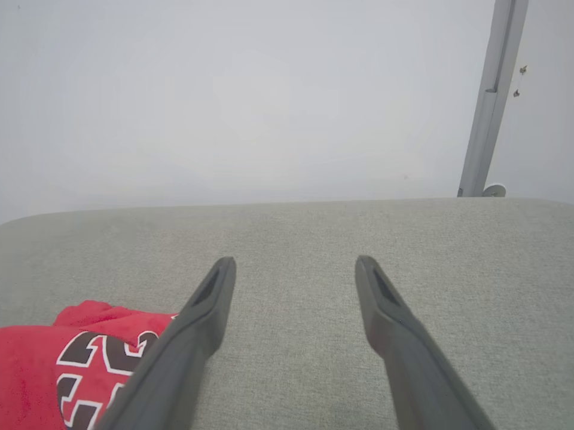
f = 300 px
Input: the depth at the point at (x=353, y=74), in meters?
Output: about 0.513 meters
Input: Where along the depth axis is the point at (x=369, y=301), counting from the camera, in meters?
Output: about 0.089 meters
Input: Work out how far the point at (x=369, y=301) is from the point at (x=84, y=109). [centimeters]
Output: about 74.5 centimeters
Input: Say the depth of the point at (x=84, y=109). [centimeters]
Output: about 62.0 centimeters
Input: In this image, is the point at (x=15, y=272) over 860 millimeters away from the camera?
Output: nope
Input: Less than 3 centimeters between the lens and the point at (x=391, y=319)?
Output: nope
